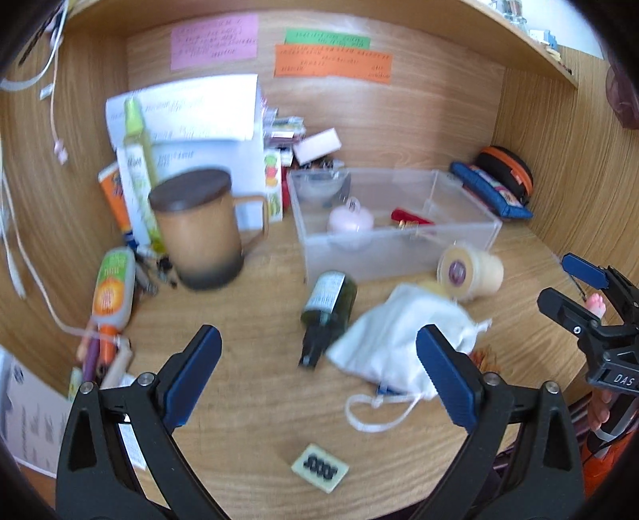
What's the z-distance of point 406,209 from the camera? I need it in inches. That's 16.0 inches.
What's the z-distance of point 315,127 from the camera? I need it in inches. That's 15.6 inches.
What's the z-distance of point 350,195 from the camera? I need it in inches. That's 14.8 inches.
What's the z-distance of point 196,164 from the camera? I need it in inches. That's 10.8 inches.
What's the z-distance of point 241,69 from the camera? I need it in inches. That's 11.7 inches.
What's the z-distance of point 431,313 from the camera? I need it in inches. That's 7.1 inches.
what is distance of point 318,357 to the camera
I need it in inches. I'd say 7.2 inches.
